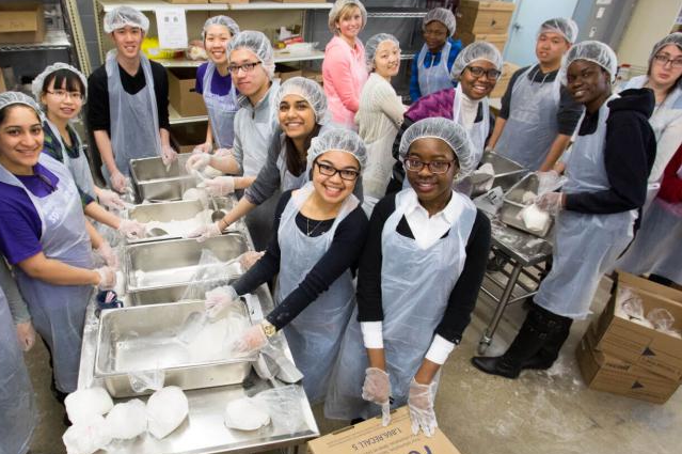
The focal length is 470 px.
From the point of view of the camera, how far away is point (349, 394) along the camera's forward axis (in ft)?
6.50

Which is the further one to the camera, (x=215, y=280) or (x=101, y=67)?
(x=101, y=67)

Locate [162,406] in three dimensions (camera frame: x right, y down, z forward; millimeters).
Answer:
(-552, 555, 1373)

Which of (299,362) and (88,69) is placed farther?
(88,69)

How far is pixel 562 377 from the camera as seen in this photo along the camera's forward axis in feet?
9.39

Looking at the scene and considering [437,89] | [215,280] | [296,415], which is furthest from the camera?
[437,89]

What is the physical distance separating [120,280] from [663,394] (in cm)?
290

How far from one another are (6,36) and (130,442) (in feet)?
10.8

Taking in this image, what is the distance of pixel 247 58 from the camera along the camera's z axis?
2.21 m

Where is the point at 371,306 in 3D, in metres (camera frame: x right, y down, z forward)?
(0.11, 0.29, 1.69)

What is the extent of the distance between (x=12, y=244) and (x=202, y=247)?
85cm

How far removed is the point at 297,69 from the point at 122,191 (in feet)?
8.24

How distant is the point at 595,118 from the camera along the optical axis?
225cm

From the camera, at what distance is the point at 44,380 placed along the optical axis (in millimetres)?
2391

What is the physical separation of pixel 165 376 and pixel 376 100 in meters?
2.07

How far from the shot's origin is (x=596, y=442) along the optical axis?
2501 mm

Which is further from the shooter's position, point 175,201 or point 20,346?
point 175,201

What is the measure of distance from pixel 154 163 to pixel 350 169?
6.02 feet

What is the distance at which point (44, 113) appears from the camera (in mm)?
1761

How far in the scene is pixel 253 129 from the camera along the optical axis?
239cm

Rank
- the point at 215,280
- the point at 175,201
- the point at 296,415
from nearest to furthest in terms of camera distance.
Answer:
the point at 296,415 → the point at 215,280 → the point at 175,201

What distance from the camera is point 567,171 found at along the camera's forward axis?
244 cm

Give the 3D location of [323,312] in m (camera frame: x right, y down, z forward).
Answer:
(-0.07, 0.34, 1.85)
